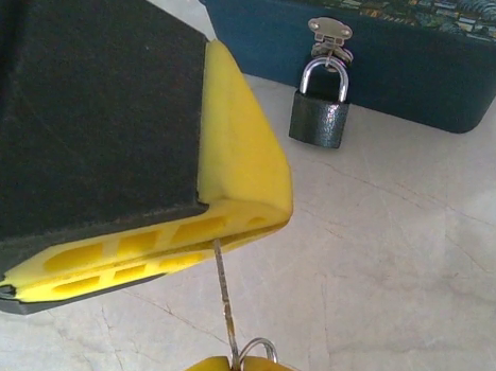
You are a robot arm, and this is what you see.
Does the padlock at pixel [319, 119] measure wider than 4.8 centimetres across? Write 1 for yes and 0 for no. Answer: 0
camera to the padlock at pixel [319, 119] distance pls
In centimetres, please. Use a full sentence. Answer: From the lens, the padlock at pixel [319, 119] is about 23.9 centimetres away.
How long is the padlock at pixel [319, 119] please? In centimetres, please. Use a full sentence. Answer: Based on the photo, the length of the padlock at pixel [319, 119] is estimated at 5.0 centimetres.
